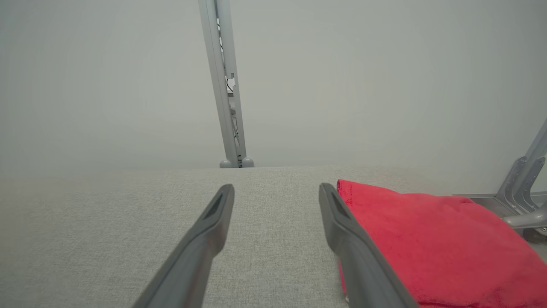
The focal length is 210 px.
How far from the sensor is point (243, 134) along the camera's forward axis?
67.5 centimetres

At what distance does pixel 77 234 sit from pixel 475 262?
16.79 inches

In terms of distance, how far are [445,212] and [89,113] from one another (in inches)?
34.60

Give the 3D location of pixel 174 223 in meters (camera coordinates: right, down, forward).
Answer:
(-0.124, 0.065, 0.265)

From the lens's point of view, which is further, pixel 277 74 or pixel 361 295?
pixel 277 74

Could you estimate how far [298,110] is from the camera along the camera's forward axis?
0.625 m

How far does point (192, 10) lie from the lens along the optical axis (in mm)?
502

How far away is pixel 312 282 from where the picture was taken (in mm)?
197

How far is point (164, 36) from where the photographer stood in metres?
0.529

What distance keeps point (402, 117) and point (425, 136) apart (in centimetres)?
11.0

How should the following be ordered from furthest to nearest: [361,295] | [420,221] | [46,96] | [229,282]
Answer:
1. [46,96]
2. [420,221]
3. [229,282]
4. [361,295]

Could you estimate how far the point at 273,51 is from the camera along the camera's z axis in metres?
0.550

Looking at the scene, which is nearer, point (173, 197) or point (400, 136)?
point (173, 197)

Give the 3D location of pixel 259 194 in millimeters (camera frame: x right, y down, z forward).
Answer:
(-20, 35, 319)

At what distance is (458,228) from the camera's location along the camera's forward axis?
0.692 ft

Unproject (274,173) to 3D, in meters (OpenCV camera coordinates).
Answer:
(0.002, 0.002, 0.386)

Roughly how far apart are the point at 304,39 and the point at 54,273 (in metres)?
0.627

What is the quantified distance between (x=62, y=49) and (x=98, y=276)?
0.675 m

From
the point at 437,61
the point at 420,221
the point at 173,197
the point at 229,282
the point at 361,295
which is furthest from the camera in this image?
the point at 437,61

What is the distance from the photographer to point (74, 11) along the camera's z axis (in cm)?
49.7

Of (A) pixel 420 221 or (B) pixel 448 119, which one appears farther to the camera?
(B) pixel 448 119

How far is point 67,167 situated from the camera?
0.722 metres

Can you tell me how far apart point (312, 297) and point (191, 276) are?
16.0cm
